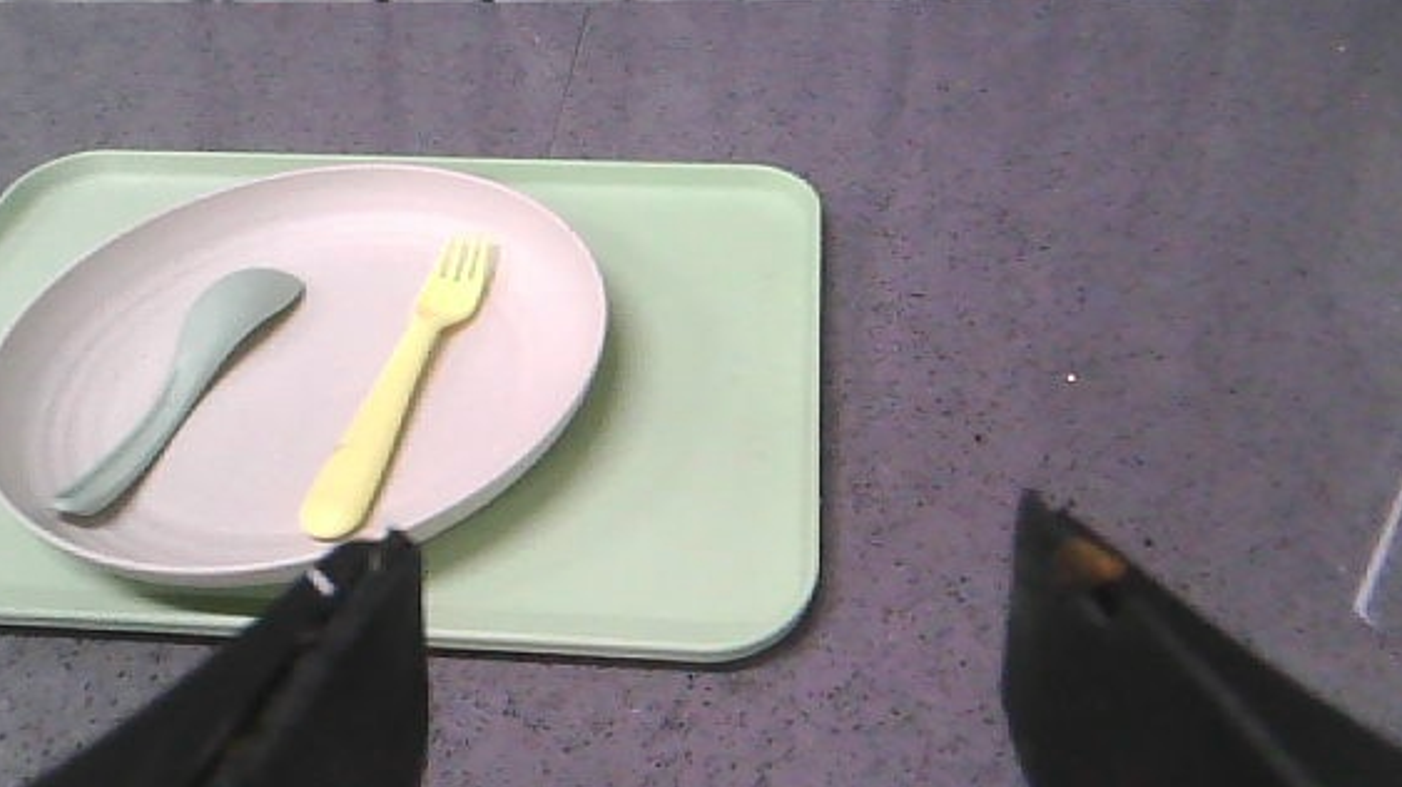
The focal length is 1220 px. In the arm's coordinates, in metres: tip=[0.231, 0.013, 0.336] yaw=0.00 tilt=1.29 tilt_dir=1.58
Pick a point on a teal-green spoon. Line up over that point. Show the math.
Teal-green spoon: pixel (175, 382)
Where the gripper would land: below the image
Error right in the image ≈ -0.210 m
Error up in the image ≈ 0.276 m
Image right, in the arm's axes = (cos(yaw), sin(yaw)) = (cos(0.00), sin(0.00)) = (1.000, 0.000)
Image up, in the arm's axes = (-sin(yaw), cos(yaw)) = (0.000, 1.000)
Move = error right · image right + error up · image up = -0.210 · (1.000, 0.000) + 0.276 · (0.000, 1.000) = (-0.210, 0.276) m
Goal = tip + move = (0.231, 0.013) + (-0.210, 0.276) = (0.021, 0.289) m
Distance to move = √((-0.210)² + 0.276²) = 0.347 m
Lined up before the move (within 0.02 m)? 0.347 ≥ 0.02, so no
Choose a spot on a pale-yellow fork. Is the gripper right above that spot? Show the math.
Pale-yellow fork: pixel (402, 387)
Where the gripper would land: below the image
Error right in the image ≈ -0.127 m
Error up in the image ≈ 0.278 m
Image right, in the arm's axes = (cos(yaw), sin(yaw)) = (cos(0.00), sin(0.00)) = (1.000, 0.000)
Image up, in the arm's axes = (-sin(yaw), cos(yaw)) = (0.000, 1.000)
Move = error right · image right + error up · image up = -0.127 · (1.000, 0.000) + 0.278 · (0.000, 1.000) = (-0.127, 0.278) m
Goal = tip + move = (0.231, 0.013) + (-0.127, 0.278) = (0.104, 0.291) m
Distance to move = √((-0.127)² + 0.278²) = 0.306 m
Lined up (within 0.02 m)? 0.306 ≥ 0.02, so no
